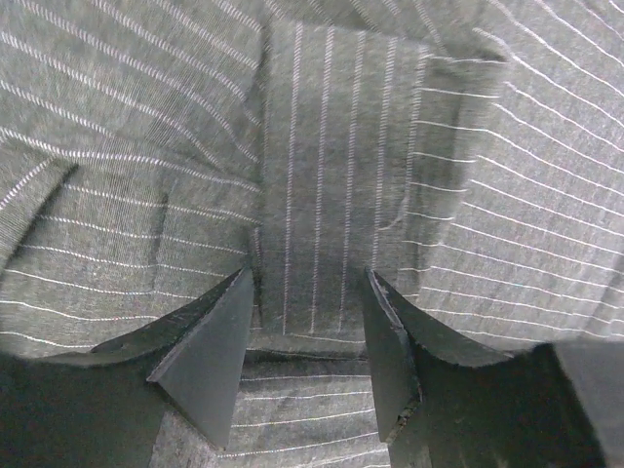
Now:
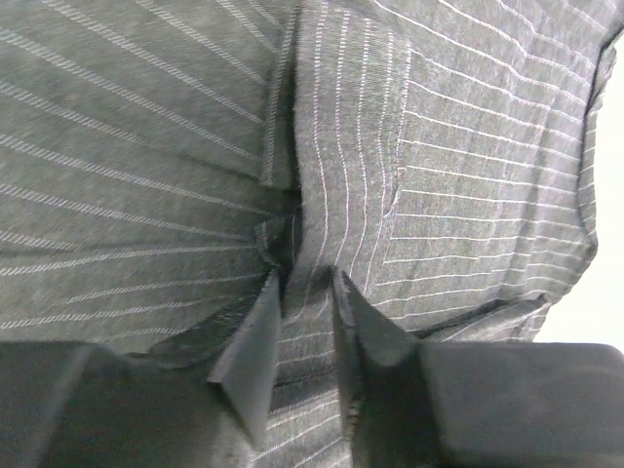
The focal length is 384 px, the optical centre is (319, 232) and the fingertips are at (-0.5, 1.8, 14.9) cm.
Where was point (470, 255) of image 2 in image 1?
[553, 291]
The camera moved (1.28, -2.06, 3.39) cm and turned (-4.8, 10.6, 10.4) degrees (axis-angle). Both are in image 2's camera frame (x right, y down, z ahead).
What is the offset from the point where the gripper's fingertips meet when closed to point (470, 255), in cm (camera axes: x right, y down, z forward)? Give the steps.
Same point in image 1: (553, 291)
Lens distortion: small
Corrected for the turn = (553, 291) rotated by (4.8, -10.6, -10.4) degrees = (467, 222)
Parallax in y = 222 − 255 = -33 px
Pixels from centre = 222 − 232 = -10 px
Depth = (focal length × move down − pixels from centre × move ahead) ÷ parallax = (384 × (-2.06) − (-10) × 3.39) ÷ (-33) = (-791.04 − (-33.9)) ÷ (-33) = -757.14 ÷ (-33) = 22.9 cm
Right of the camera = (x − centre x) × depth ÷ focal length = (470 − 319) × 22.9 ÷ 384 = 9.0 cm
Down from the camera = (y − centre y) × depth ÷ focal length = (255 − 232) × 22.9 ÷ 384 = 1.4 cm
From the fingertips = (right, down, depth) − fingertips = (9.0, 1.4, 22.9) − (-0.5, 1.8, 14.9) = (9.5, -0.4, 8.0) cm
Between the fingers? no
